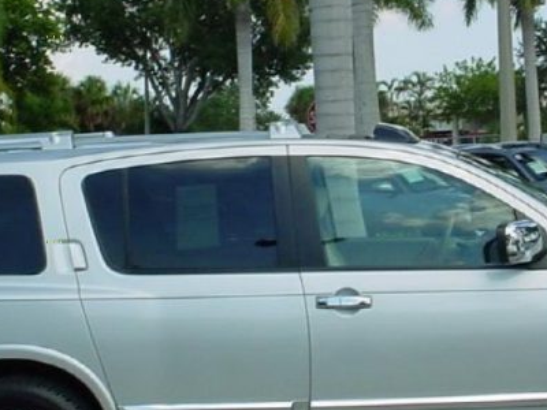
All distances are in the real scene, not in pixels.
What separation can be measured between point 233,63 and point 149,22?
3660 mm

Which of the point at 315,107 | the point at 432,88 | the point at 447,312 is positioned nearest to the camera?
the point at 447,312

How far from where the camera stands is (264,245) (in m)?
5.59

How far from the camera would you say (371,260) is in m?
5.54

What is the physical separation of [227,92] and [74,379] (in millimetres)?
58979

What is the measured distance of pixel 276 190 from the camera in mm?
5668

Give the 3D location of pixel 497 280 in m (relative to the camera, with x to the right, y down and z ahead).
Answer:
(1.01, 0.34, 5.47)

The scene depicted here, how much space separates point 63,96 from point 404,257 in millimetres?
52429

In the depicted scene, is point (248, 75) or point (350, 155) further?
point (248, 75)

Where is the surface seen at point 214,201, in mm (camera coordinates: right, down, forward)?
(-279, -17, 5700)

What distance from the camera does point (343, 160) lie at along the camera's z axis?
18.8ft

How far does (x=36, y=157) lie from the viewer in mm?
5884

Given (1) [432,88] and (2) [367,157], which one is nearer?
(2) [367,157]

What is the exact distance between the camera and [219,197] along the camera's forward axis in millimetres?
5703

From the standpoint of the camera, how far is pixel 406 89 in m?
74.1

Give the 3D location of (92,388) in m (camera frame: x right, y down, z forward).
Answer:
(-0.81, 0.83, 5.52)

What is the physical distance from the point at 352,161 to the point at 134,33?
138 feet

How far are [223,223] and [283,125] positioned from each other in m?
0.68

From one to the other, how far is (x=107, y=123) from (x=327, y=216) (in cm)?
6858

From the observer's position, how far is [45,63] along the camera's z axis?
4872cm

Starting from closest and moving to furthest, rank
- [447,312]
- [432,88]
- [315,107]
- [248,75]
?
[447,312] → [315,107] → [248,75] → [432,88]

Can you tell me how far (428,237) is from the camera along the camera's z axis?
18.4ft

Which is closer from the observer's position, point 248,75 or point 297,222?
point 297,222
